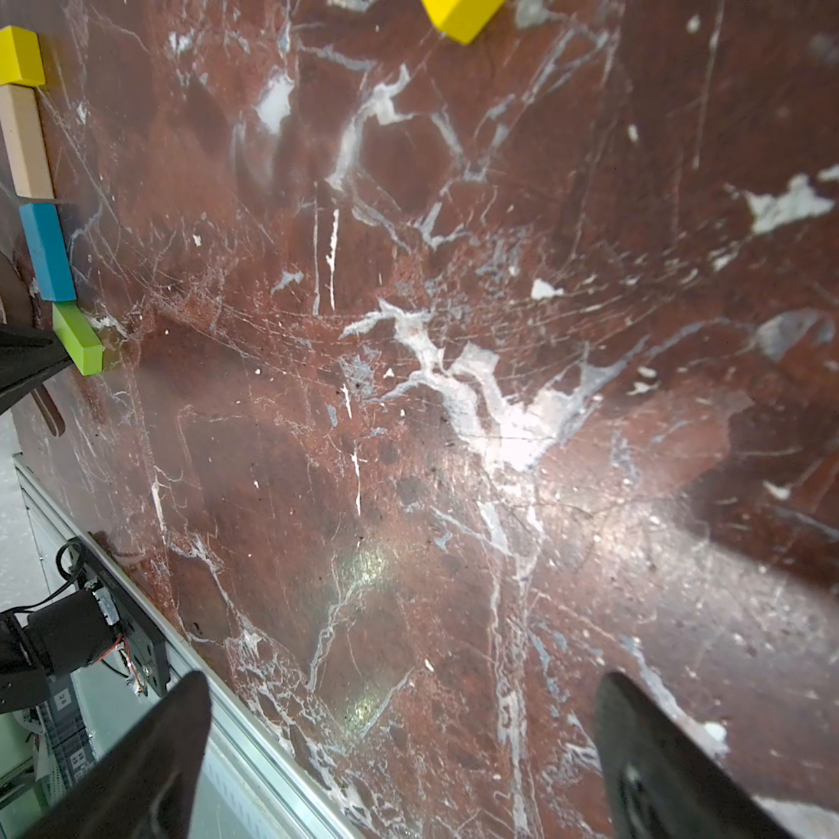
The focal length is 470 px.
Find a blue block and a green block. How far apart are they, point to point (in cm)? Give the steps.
Blue block: pixel (40, 214), depth ≈ 31.5 cm
Green block: pixel (73, 327), depth ≈ 33.0 cm
Difference in the image plane ≈ 6.9 cm
Depth difference = 33.0 − 31.5 = 1.5 cm
Distance = √(difference in the image plane² + depth difference²) = √(6.9² + 1.5²) = 7.1 cm
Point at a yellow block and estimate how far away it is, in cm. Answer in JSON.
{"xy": [12, 45], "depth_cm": 27.2}
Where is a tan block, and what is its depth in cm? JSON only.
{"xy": [17, 100], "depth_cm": 29.3}
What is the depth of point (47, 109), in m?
0.294
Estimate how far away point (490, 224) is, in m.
0.129
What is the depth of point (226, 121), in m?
0.188
